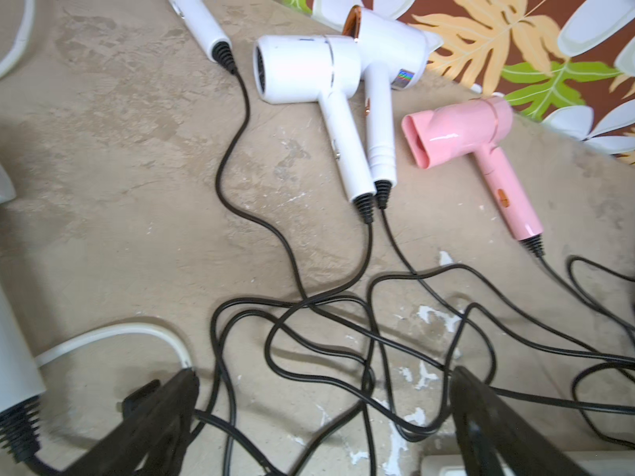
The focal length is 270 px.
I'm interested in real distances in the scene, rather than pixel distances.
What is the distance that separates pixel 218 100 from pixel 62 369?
275 millimetres

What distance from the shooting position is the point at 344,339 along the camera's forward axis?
0.851ft

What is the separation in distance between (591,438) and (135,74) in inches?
25.06

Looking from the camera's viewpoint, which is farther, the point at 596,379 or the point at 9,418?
the point at 596,379

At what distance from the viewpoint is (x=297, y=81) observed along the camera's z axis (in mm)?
301

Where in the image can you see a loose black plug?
(138,398)

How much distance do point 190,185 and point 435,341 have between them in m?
0.30

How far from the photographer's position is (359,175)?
0.29 m

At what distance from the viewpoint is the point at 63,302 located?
21.3 cm

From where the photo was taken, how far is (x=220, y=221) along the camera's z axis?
26.7 cm

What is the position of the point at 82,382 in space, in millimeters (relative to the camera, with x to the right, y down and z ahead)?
(-170, 98, 200)

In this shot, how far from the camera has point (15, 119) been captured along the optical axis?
0.821ft

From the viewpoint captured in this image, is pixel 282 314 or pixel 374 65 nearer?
pixel 282 314

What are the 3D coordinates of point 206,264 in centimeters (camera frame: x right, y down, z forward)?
(-10.2, 2.3, 25.0)

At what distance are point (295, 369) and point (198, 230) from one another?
0.495 feet

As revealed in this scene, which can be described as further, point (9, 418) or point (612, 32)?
point (612, 32)

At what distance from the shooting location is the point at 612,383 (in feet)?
1.08

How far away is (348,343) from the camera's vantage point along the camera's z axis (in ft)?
0.85
